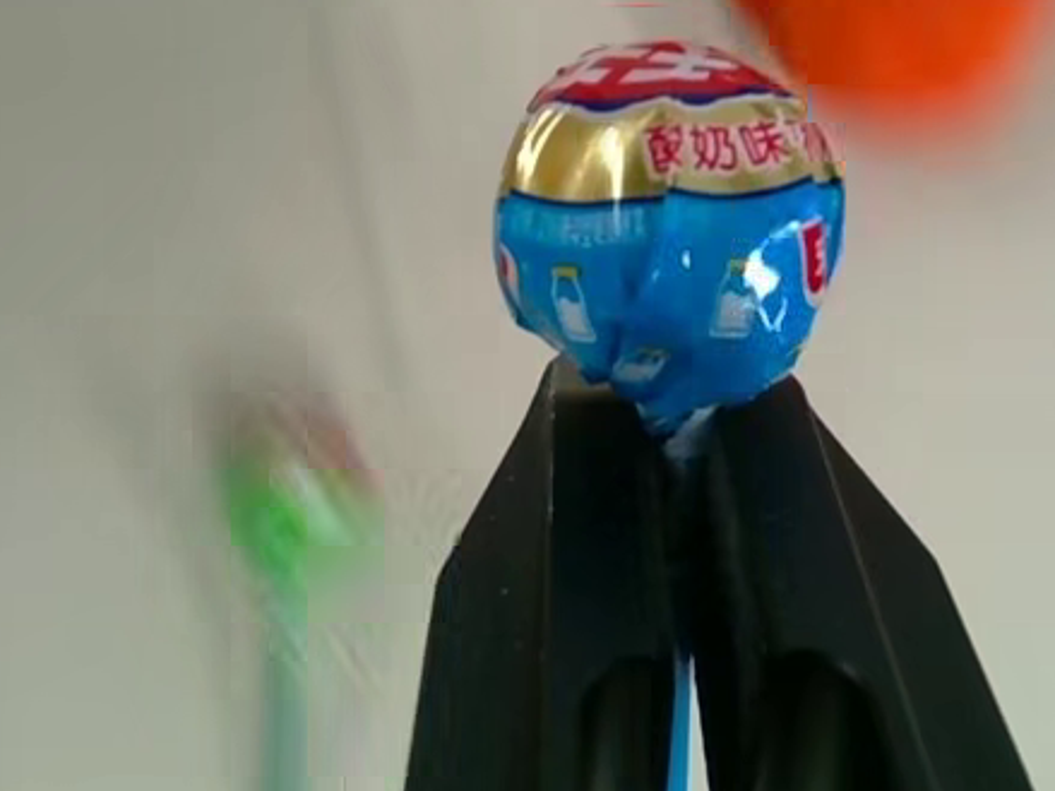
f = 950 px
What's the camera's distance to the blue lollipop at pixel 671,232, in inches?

around 2.6 in

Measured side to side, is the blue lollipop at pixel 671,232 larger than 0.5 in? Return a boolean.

true

